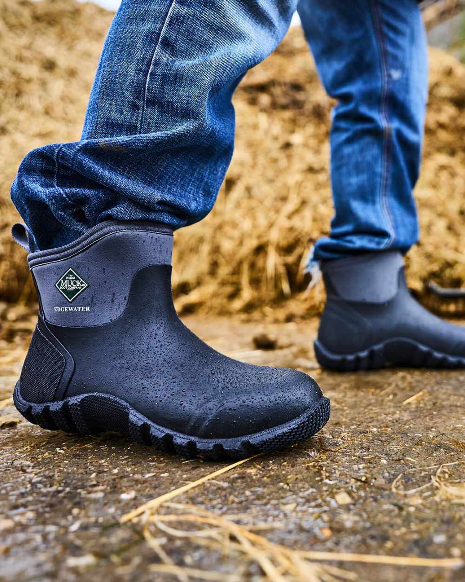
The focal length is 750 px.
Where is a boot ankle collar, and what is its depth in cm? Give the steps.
Position in the image: (364, 276)
Opposite edges: (324, 280), (398, 273)
Span in the image = sqrt((398 - 324)**2 + (280 - 273)**2) = 74 px
Actual span ~ 10.3 cm
Depth = focal length * actual span / span in the image = 750 * 10.3 / 74 = 104.4 cm
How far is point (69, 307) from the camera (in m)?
0.740
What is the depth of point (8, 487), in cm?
65.2
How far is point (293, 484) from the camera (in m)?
0.650
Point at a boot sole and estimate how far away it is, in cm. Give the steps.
Position in the image: (157, 435)
Opposite edges: (18, 409), (318, 430)
Span in the image = sqrt((318 - 18)**2 + (430 - 409)**2) = 301 px
Actual span ~ 28.8 cm
Depth = focal length * actual span / span in the image = 750 * 28.8 / 301 = 71.8 cm
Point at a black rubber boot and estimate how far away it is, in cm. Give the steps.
Position in the image: (146, 356)
Opposite edges: (13, 233), (290, 443)
Span in the image = sqrt((290 - 13)**2 + (443 - 233)**2) = 348 px
Actual span ~ 33.9 cm
Depth = focal length * actual span / span in the image = 750 * 33.9 / 348 = 73.1 cm
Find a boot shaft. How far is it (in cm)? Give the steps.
Position in the image: (96, 271)
Opposite edges: (41, 305), (169, 229)
Span in the image = sqrt((169 - 41)**2 + (305 - 229)**2) = 149 px
Actual span ~ 14.7 cm
Depth = focal length * actual span / span in the image = 750 * 14.7 / 149 = 74.0 cm
